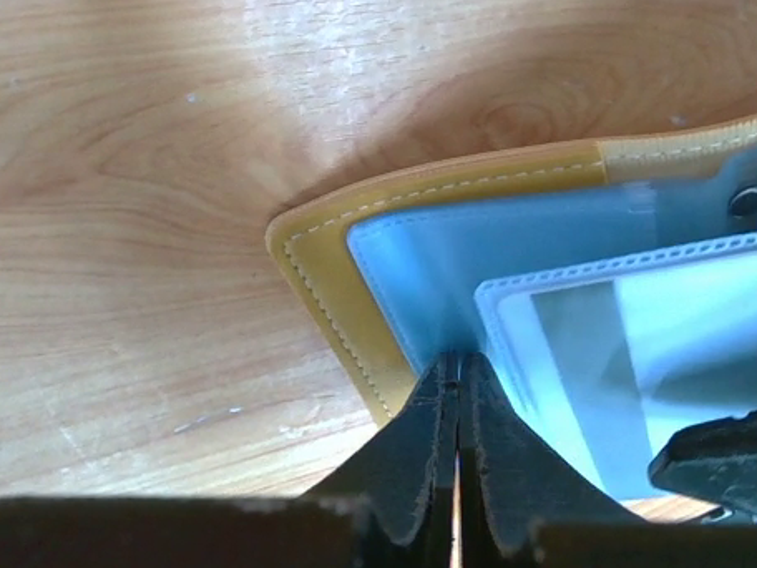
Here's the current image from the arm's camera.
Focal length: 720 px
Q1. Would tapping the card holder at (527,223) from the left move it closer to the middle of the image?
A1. no

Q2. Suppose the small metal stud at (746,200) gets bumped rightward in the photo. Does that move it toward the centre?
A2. no

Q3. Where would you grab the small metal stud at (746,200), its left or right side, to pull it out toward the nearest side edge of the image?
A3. right

